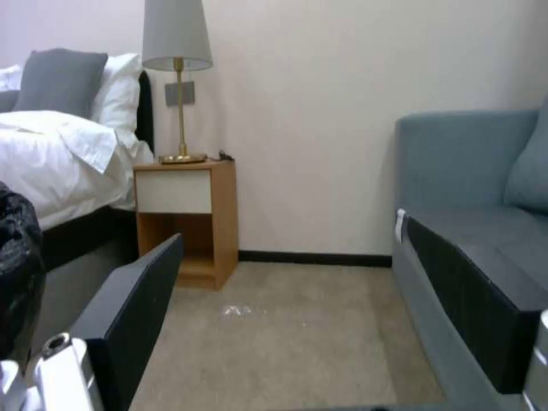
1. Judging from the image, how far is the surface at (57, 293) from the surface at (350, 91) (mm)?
1381 millimetres
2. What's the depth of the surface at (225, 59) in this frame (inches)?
57.8 inches
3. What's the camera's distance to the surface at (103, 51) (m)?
1.574 metres
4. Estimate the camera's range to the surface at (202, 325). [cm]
104.0 centimetres
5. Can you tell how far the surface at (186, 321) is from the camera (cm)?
107.3 centimetres
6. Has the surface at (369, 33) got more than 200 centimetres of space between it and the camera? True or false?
false
